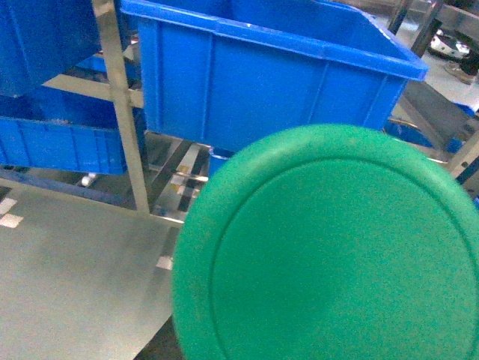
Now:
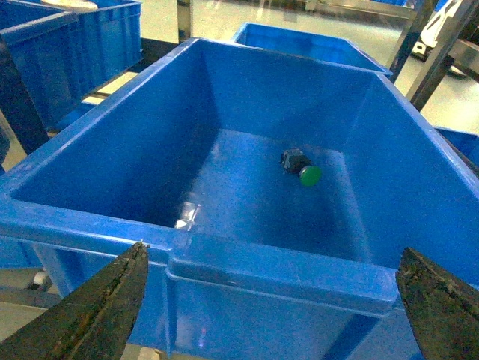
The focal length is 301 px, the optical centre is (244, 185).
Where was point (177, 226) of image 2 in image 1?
hidden
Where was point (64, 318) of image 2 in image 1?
on the gripper
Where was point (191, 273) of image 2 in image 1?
[226, 30]
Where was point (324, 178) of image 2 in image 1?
hidden
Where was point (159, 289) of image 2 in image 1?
[205, 61]
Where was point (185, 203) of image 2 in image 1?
hidden
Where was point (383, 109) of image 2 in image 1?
[361, 34]
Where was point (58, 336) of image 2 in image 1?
on the gripper
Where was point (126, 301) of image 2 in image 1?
on the gripper
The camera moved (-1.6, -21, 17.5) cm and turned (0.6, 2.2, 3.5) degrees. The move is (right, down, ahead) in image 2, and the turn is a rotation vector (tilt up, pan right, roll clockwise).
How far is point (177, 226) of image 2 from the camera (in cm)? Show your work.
In image 1: hidden, so can't triangulate
Depth: about 40.5 cm
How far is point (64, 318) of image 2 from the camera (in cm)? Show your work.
In image 1: it moves with the camera, so can't triangulate
Depth: about 6.6 cm
